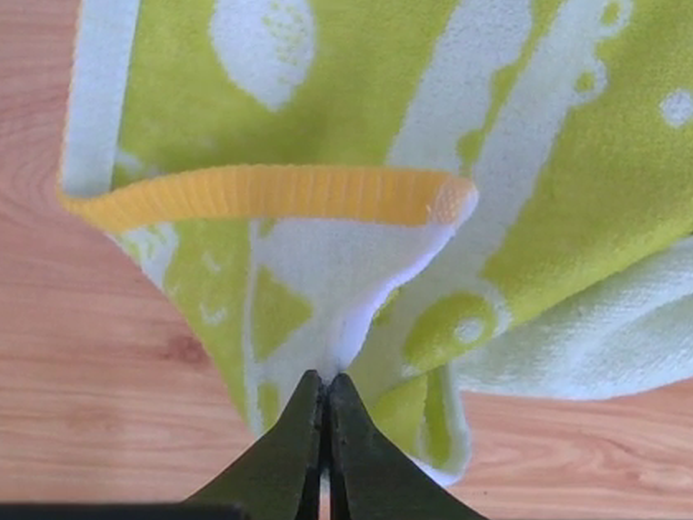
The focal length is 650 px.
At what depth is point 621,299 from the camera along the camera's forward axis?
0.626 feet

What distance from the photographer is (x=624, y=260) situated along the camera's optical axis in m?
0.183

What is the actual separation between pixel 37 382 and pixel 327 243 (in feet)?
0.411

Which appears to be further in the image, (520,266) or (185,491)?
(185,491)

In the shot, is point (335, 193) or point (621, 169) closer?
point (335, 193)

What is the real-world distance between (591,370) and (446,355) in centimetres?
4.9

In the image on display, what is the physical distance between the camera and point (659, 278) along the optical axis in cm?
18.7

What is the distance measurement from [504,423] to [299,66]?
0.149m

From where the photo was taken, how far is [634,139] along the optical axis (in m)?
0.190

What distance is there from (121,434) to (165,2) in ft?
0.481

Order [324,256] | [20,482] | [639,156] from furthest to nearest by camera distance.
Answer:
[20,482] → [639,156] → [324,256]

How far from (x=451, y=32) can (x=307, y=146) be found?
53 mm

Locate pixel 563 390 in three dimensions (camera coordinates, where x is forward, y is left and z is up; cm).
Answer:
(20.5, -6.9, -4.2)

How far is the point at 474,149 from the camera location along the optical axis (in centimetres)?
20.4

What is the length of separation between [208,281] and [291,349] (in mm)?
35

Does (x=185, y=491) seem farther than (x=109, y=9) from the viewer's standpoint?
Yes

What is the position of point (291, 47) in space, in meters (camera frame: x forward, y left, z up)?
(0.188, 0.016, 0.061)

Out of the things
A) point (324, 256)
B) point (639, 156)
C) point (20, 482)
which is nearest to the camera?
point (324, 256)

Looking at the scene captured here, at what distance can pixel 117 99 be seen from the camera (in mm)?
187

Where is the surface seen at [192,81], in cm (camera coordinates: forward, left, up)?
(18.8, 4.4, 5.1)

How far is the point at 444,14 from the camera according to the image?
0.621 ft

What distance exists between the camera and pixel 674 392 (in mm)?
247

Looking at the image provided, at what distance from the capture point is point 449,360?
7.48 inches
